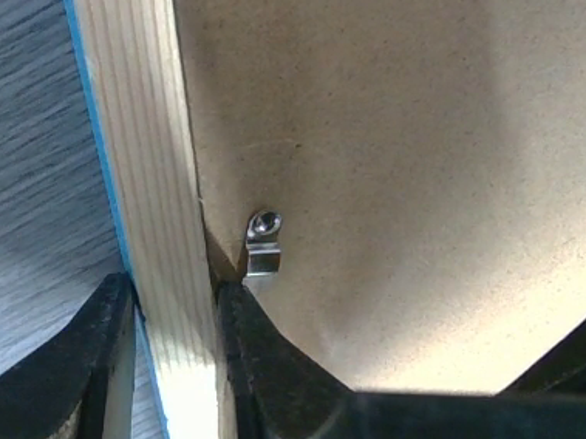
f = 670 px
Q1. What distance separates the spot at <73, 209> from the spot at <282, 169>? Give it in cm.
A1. 4.4

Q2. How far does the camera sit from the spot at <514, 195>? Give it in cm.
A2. 16.6

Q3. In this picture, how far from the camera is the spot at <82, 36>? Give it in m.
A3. 0.107

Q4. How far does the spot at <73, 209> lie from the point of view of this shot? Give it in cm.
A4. 13.3

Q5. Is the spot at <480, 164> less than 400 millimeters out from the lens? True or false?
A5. true

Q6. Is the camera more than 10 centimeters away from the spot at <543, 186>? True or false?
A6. true

